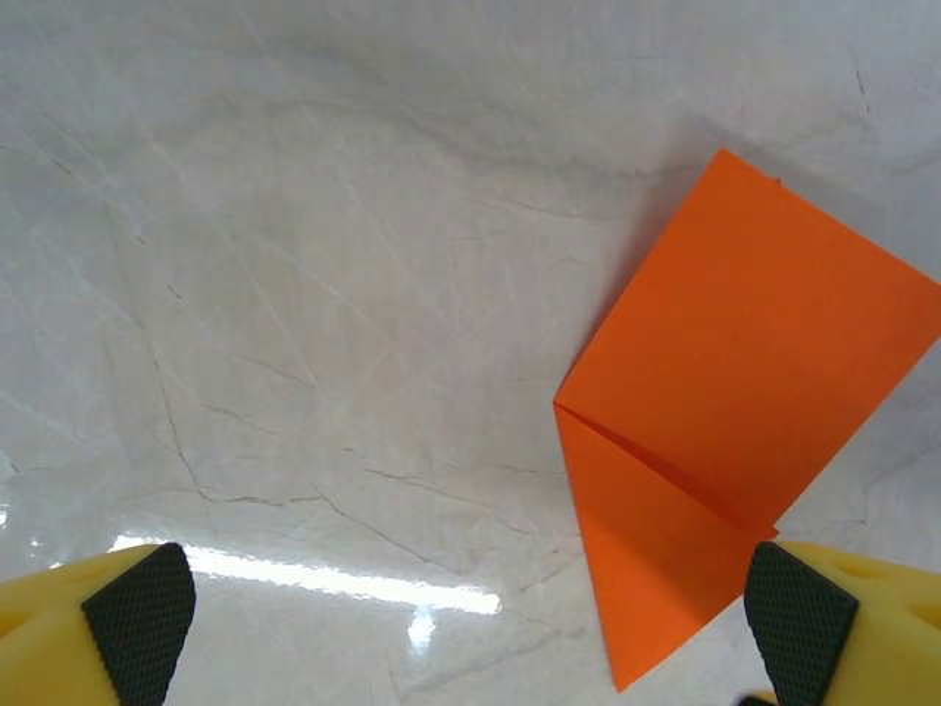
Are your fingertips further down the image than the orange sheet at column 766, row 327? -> Yes.
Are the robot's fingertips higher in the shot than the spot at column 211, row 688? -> Yes.
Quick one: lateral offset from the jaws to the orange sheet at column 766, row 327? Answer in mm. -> Roughly 103 mm right for the orange sheet at column 766, row 327.
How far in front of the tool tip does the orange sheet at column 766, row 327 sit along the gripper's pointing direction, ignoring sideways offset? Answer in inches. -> 4.4 in ahead.
